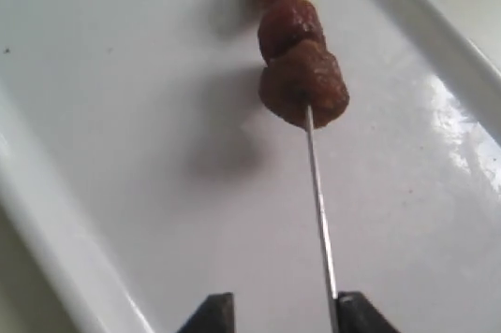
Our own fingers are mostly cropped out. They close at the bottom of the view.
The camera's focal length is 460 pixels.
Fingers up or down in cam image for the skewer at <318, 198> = up
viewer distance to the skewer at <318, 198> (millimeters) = 175
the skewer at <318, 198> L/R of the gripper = right
